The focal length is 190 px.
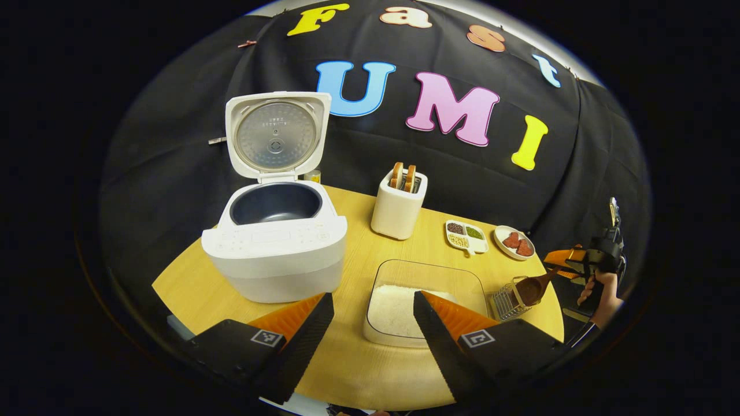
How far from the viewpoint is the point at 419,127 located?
0.629m

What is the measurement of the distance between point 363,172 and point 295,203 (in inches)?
14.95

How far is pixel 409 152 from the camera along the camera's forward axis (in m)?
0.685

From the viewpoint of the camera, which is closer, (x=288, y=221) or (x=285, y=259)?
(x=285, y=259)

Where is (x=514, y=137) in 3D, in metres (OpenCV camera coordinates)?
(0.610, -0.359, 0.546)

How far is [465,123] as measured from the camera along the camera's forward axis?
0.578 m

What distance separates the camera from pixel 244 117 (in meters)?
0.284

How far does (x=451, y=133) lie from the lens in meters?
0.614

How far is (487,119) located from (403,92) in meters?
0.357

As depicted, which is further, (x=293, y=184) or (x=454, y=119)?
(x=454, y=119)

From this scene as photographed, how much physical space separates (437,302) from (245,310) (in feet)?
1.217

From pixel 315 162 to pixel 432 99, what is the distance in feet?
1.721

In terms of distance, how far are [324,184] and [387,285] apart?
605 mm

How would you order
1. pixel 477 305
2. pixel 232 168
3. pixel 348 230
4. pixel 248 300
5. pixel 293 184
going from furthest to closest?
pixel 232 168 > pixel 348 230 > pixel 293 184 > pixel 477 305 > pixel 248 300

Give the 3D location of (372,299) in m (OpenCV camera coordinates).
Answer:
(0.003, 0.192, 0.321)

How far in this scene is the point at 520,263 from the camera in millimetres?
484

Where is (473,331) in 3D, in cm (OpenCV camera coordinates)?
(5.7, 7.6, 7.0)

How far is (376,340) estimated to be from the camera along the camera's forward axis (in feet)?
0.808

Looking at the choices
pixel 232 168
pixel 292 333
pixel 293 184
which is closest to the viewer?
pixel 292 333

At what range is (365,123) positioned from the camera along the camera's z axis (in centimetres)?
65.9

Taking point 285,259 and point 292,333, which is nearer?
point 292,333

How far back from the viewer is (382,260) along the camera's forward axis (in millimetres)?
465

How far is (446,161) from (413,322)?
2.121ft
